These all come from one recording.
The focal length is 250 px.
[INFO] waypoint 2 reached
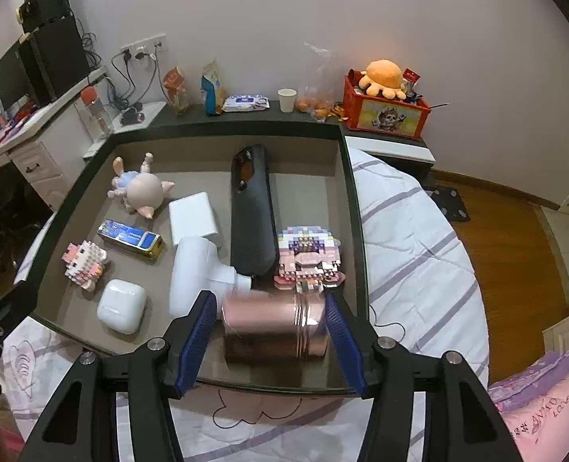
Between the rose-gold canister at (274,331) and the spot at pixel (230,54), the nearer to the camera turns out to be the rose-gold canister at (274,331).
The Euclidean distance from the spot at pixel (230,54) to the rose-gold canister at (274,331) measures 42.3 inches.
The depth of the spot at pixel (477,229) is 44.2 inches.
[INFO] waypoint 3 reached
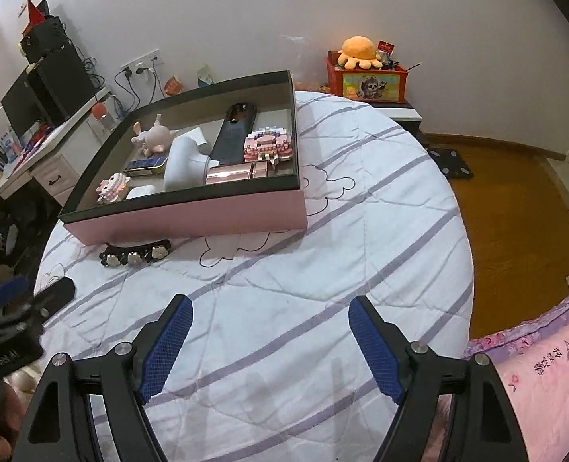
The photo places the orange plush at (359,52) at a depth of 29.7 inches.
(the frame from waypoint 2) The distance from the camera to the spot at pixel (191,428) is 4.9 inches.
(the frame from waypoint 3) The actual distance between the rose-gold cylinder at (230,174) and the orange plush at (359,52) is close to 37.1 inches.
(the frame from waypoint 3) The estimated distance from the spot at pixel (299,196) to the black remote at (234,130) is 6.4 inches.
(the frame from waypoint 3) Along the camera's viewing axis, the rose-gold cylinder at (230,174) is 7.5 inches out.
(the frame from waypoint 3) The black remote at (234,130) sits 11.1 inches from the camera.
